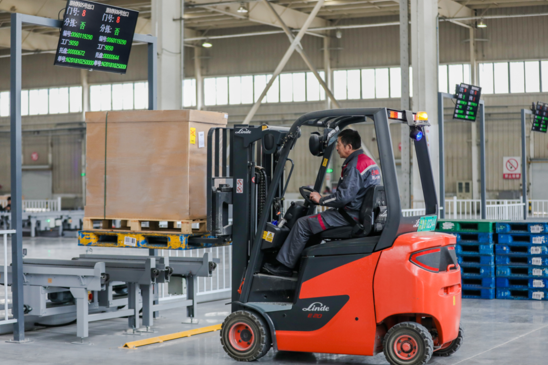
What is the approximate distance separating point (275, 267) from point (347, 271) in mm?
737

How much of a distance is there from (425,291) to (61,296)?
13.7 ft

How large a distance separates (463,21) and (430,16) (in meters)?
14.3

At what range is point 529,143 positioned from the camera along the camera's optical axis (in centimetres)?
2923

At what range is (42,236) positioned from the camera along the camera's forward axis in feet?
74.3

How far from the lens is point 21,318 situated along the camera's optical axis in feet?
21.3

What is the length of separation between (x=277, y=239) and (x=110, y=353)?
76.0 inches

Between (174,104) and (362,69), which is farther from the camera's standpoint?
(362,69)

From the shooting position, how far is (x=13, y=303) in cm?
651

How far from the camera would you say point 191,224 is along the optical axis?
6.12 metres

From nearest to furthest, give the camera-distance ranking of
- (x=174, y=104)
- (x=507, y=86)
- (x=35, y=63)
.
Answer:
(x=174, y=104) → (x=507, y=86) → (x=35, y=63)

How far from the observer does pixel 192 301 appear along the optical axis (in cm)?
754

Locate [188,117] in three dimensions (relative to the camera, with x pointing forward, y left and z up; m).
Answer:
(6.10, 0.80, 0.61)

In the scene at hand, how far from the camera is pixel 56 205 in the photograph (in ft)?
110

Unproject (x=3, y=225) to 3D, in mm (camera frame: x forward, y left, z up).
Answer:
(25379, 10577, -1687)

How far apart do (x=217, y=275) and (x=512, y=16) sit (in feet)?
63.3

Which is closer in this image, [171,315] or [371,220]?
[371,220]

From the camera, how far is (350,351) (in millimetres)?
5254

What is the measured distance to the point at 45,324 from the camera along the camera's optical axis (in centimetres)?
733

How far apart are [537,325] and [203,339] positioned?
12.5 ft

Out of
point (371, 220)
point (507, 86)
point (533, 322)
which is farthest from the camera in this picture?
point (507, 86)

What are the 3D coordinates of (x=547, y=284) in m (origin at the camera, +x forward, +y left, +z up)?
(9.33, -3.93, -1.46)
